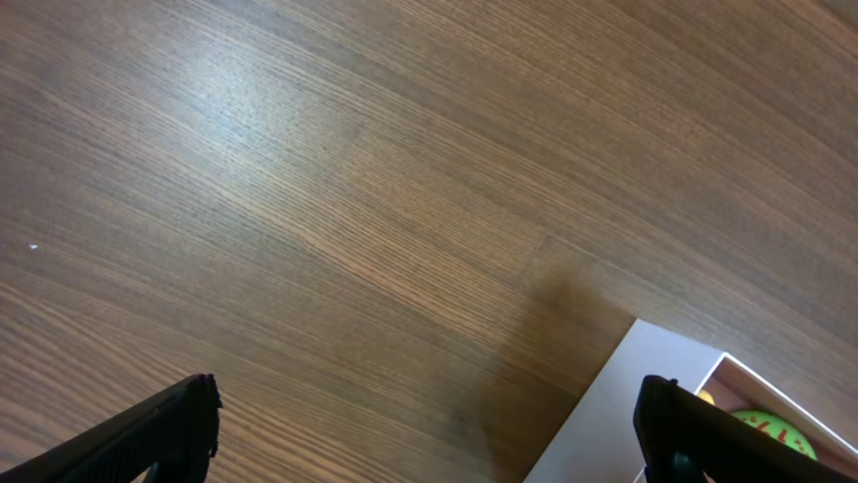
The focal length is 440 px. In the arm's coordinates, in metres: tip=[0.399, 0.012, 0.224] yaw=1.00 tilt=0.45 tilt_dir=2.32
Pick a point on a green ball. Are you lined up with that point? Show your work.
Green ball: at (775, 423)
Where the gripper would land: (391, 279)
Error right in the image ≈ 0.291 m
Error up in the image ≈ -0.108 m
Image right, in the arm's axes = (cos(yaw), sin(yaw)) = (cos(1.00), sin(1.00)) = (0.540, 0.841)
Image up, in the arm's axes = (-sin(yaw), cos(yaw)) = (-0.841, 0.540)
Move = error right × image right + error up × image up = 0.291 × (0.540, 0.841) + (-0.108) × (-0.841, 0.540) = (0.248, 0.186) m
Goal = tip + move = (0.399, 0.012) + (0.248, 0.186) = (0.647, 0.198) m
Distance to move = √(0.248² + 0.186²) = 0.310 m
Lined up (within 0.02 m)? 0.310 ≥ 0.02, so no
